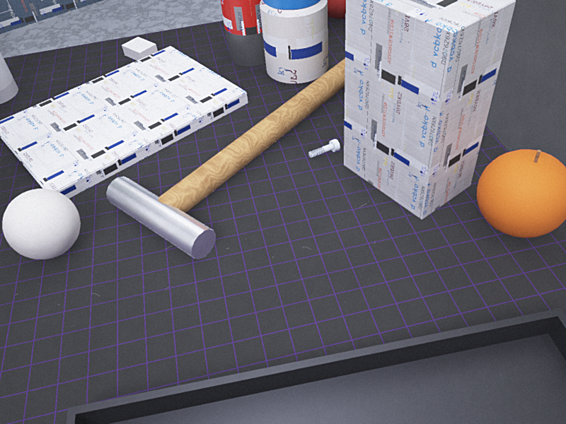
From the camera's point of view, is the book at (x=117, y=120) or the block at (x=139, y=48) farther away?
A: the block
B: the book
A
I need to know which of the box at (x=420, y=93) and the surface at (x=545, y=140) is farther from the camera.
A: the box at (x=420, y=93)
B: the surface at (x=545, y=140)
B
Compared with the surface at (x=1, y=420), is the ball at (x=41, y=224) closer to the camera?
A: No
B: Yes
A
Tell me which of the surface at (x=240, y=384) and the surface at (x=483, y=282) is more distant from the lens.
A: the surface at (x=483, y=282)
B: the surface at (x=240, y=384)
A
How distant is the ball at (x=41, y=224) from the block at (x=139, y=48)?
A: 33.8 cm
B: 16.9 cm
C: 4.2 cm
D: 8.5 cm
A
